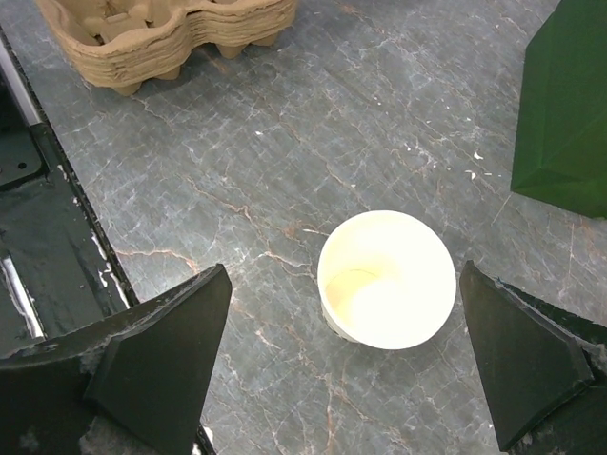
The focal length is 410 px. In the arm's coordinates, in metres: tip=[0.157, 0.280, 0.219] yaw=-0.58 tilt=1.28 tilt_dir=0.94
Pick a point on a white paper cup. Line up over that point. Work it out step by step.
White paper cup: pixel (385, 268)
Spot straight below the gripper: (304, 342)
Gap right in the image ≈ 0.064 m
Gap up in the image ≈ 0.057 m
Image right, in the arm's axes = (cos(yaw), sin(yaw)) = (cos(-0.58), sin(-0.58)) = (0.836, -0.548)
Image up, in the arm's axes = (-sin(yaw), cos(yaw)) = (0.548, 0.836)
Move = gap right × image right + gap up × image up = 0.064 × (0.836, -0.548) + 0.057 × (0.548, 0.836) = (0.085, 0.013) m
Goal = tip + move = (0.157, 0.280) + (0.085, 0.013) = (0.242, 0.293) m
Distance to move = √(0.085² + 0.013²) = 0.086 m
Lined up already (within 0.02 m)? 0.086 ≥ 0.02, so no
